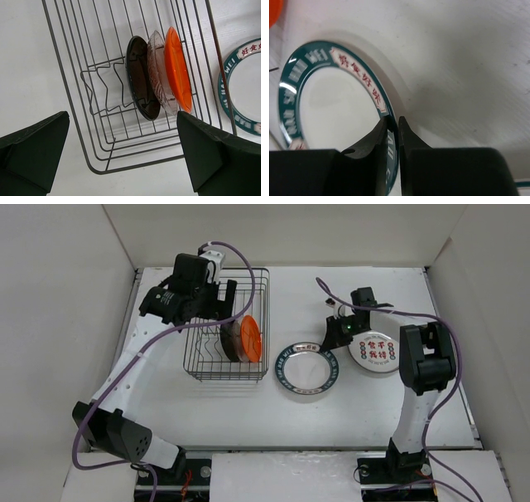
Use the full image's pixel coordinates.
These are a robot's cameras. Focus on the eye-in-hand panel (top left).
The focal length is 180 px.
How far is the rack located at (76, 106) from where the picture was taken? around 0.409 m
Is the camera more than 0.5 m away from the black plate located at (141, 78)? Return a boolean. false
For this image, determine the depth of the spot at (82, 31). around 0.391 m
